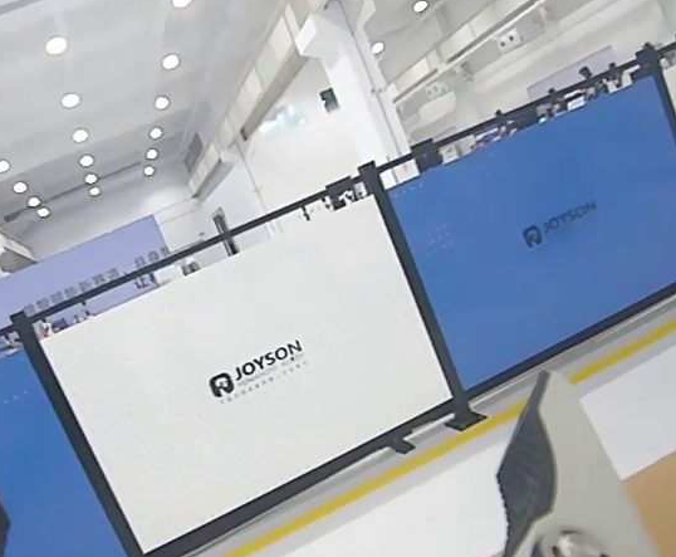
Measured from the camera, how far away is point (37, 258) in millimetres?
11744

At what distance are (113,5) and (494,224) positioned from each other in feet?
33.277

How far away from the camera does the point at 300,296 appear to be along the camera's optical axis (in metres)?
2.456

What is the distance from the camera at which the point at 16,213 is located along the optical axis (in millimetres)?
11983

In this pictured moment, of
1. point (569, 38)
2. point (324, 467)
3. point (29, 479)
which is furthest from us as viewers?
point (569, 38)

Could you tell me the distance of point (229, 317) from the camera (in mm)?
2358

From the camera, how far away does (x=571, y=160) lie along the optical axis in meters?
2.851

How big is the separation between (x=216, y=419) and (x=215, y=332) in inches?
13.75

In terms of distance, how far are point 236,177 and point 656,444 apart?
11.257 metres

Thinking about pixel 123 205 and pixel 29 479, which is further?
pixel 123 205

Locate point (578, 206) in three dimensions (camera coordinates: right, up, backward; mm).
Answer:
(1030, 302, -2861)

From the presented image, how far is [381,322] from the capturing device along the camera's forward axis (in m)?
2.563

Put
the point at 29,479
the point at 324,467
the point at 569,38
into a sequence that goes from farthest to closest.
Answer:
the point at 569,38
the point at 324,467
the point at 29,479

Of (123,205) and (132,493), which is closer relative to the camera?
(132,493)

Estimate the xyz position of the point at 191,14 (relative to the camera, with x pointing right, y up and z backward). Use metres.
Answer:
(-2.808, 5.093, -11.751)

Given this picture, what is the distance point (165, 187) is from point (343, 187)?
1101.2 cm

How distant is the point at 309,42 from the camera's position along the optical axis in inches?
463.77

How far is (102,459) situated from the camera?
2167 millimetres

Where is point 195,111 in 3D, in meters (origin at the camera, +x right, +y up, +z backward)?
(-3.062, 3.632, -13.097)

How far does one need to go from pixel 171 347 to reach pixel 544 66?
1294.2 centimetres

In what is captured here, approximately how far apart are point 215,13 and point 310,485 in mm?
11579

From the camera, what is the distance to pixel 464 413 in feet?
8.790
